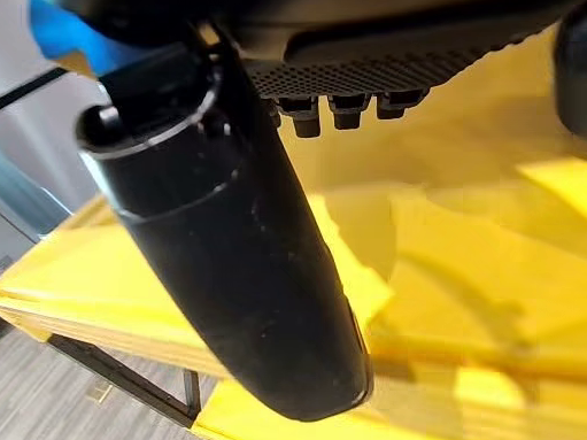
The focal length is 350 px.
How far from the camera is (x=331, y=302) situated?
7.4 centimetres

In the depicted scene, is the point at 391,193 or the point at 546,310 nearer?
the point at 546,310

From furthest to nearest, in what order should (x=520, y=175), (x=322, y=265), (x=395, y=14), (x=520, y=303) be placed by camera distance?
(x=520, y=175) → (x=520, y=303) → (x=322, y=265) → (x=395, y=14)

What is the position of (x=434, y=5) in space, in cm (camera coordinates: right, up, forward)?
(2.1, 3.1, 4.9)

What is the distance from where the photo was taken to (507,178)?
0.138 metres

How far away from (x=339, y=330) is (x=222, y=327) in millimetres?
26

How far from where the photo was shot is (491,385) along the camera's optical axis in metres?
0.090

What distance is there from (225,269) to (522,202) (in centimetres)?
11.7

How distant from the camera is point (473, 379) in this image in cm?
9.3

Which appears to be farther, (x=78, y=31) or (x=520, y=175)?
(x=520, y=175)

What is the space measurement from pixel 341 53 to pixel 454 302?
0.086 m

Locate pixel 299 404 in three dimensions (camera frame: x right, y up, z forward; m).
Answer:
(0.002, -0.045, 0.085)

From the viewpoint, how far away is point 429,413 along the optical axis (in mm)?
105

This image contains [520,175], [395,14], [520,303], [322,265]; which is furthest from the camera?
[520,175]

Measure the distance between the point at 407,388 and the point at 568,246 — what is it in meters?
0.067

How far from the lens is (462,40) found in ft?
0.189

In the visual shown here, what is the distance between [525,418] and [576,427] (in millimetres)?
11

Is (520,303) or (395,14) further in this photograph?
(520,303)

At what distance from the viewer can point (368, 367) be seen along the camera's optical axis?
0.304 feet

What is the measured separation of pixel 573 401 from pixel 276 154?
0.296 ft

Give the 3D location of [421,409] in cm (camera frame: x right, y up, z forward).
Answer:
(4.0, -5.9, 10.6)

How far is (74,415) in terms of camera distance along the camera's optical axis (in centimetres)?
116.8

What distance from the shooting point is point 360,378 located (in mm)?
88
